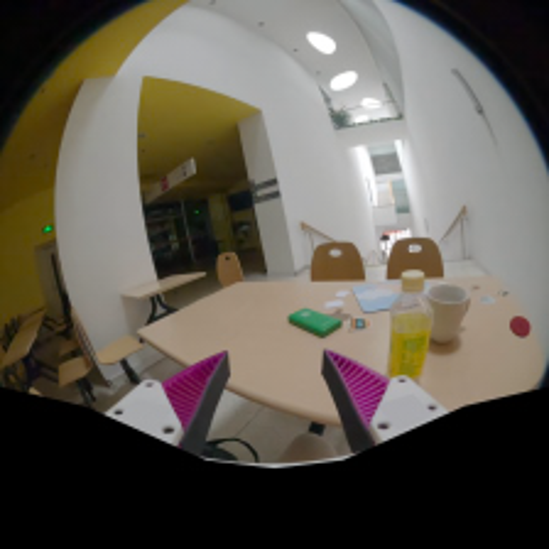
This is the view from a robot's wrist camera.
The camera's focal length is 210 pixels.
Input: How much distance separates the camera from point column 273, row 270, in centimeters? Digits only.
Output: 405.8
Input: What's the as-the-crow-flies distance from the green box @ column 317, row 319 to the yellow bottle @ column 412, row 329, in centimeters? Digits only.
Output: 29.7
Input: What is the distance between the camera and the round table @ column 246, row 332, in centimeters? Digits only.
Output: 54.8
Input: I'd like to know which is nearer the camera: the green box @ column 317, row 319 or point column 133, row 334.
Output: green box @ column 317, row 319
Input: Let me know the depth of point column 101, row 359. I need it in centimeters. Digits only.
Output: 97.0
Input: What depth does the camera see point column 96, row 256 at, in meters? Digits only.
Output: 1.256
